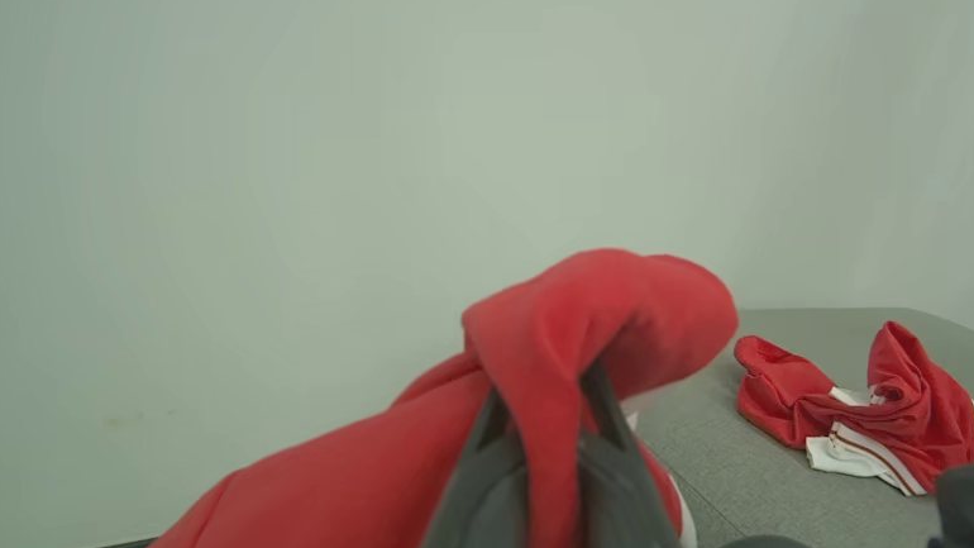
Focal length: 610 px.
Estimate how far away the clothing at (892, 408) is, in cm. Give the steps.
Real size ≈ 20.3 cm
Opposite edges: (754, 423), (973, 400)
Size in pixels = √((973 − 754)² + (423 − 400)²) = 220 px
Distance from the camera = focal length × real size ÷ size in pixels = 610 × 20.3 ÷ 220 = 56.3 cm
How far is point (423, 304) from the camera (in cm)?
71.5
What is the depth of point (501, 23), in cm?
60.8
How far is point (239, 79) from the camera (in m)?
0.51
